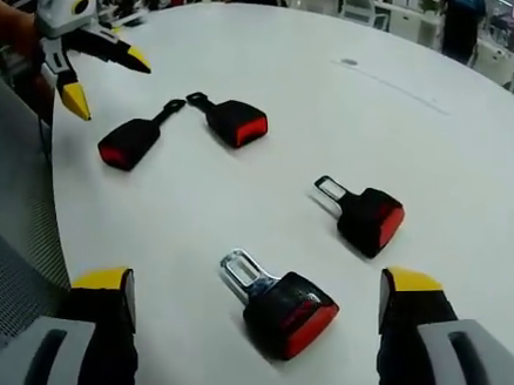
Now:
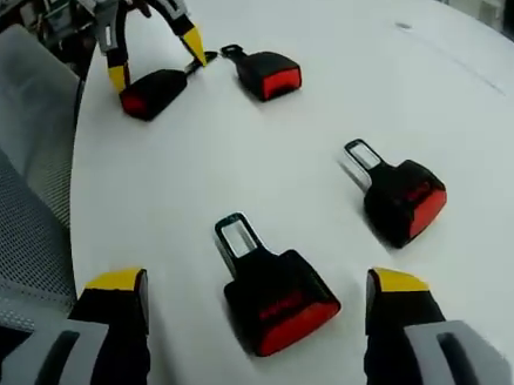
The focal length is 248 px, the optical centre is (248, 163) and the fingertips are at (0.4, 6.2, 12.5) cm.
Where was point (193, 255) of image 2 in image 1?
[203, 290]
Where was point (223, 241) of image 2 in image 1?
[230, 274]
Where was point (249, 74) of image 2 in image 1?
[218, 123]
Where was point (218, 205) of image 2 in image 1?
[214, 244]
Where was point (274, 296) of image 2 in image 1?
[289, 306]
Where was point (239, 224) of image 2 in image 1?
[241, 260]
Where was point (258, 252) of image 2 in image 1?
[262, 280]
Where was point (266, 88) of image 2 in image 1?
[239, 136]
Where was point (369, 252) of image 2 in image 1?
[348, 265]
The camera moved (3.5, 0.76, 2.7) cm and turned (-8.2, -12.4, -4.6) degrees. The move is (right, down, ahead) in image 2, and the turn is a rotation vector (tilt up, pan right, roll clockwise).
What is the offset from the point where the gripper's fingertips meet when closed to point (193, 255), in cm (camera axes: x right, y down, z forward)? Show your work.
In image 1: (203, 290)
Lens distortion: large, but it mostly cancels out here
Corrected for the turn = (203, 290) rotated by (8.2, 12.4, 4.6) degrees = (250, 245)
Shift in x = 250 − 193 = 57 px
Pixels from centre = 250 − 248 = 2 px
Depth = (focal length × move right − pixels from centre × move ahead) ÷ shift = (248 × 3.5 − 2 × 2.7) ÷ 57 = (868 − 5.4) ÷ 57 = 862.6 ÷ 57 = 15.1 cm
Right of the camera ≈ -3.6 cm
Down from the camera ≈ 6.0 cm
From the fingertips = (right, down, depth) − fingertips = (-3.6, 6.0, 15.1) − (0.4, 6.2, 12.5) = (-4.0, -0.2, 2.6) cm
If I closed now, would that point be between the fingertips? no
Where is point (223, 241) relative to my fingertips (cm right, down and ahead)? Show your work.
In image 1: (230, 274)
Lens distortion: small
Corrected for the turn = (230, 274) rotated by (8.2, 12.4, 4.6) degrees = (276, 234)
Shift in x = 276 − 223 = 53 px
Pixels from centre = 276 − 248 = 28 px
Depth = (focal length × move right − pixels from centre × move ahead) ÷ shift = (248 × 3.5 − 28 × 2.7) ÷ 53 = (868 − 75.6) ÷ 53 = 792.4 ÷ 53 = 15.0 cm
Right of the camera = (x − centre x) × depth ÷ focal length = (223 − 248) × 15.0 ÷ 248 = -1.5 cm
Down from the camera = (y − centre y) × depth ÷ focal length = (241 − 163) × 15.0 ÷ 248 = 4.7 cm
From the fingertips = (right, down, depth) − fingertips = (-1.5, 4.7, 15.0) − (0.4, 6.2, 12.5) = (-1.9, -1.5, 2.5) cm
If I closed now, would that point be between the fingertips? no
